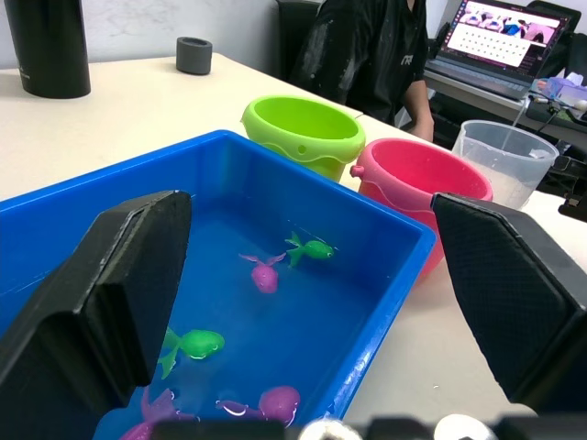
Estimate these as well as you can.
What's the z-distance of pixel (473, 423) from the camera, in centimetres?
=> 4.8
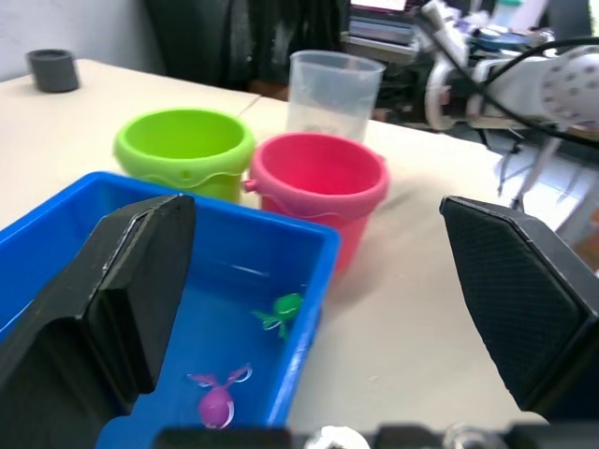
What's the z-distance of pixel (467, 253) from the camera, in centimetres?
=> 8.8
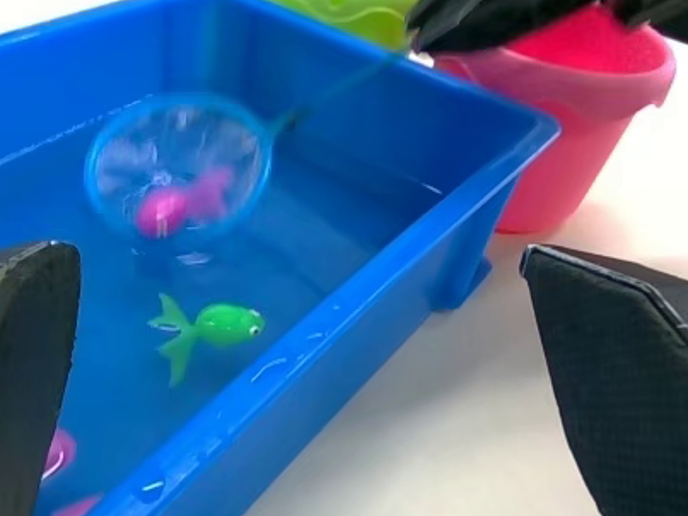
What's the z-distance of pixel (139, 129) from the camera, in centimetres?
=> 27.3
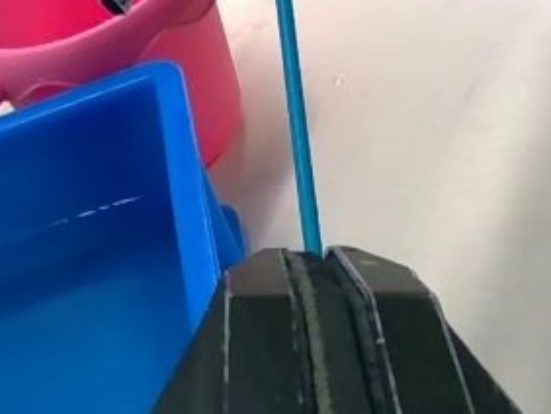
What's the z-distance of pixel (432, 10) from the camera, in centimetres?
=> 42.0
